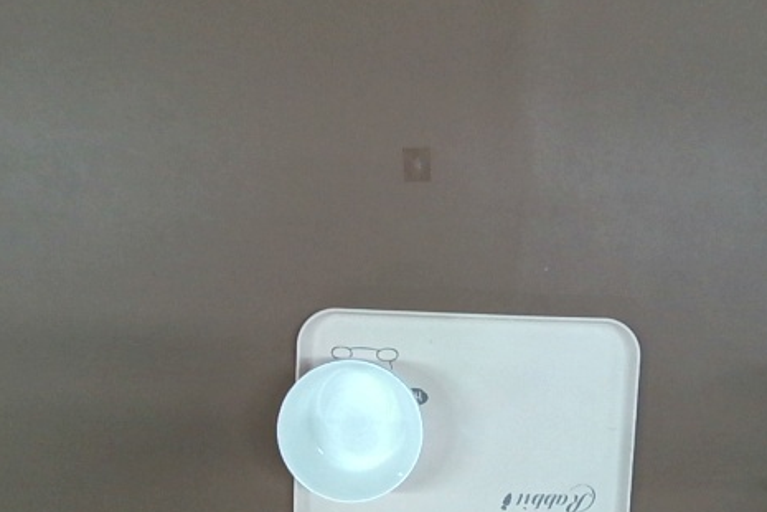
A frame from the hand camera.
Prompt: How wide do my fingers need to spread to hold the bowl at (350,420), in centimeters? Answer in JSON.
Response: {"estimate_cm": 11.9}

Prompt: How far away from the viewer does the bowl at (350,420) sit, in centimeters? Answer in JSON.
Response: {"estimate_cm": 56.3}

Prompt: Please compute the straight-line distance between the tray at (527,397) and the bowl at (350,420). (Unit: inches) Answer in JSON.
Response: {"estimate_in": 6.3}

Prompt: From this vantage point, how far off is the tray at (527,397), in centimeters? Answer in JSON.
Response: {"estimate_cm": 58.1}

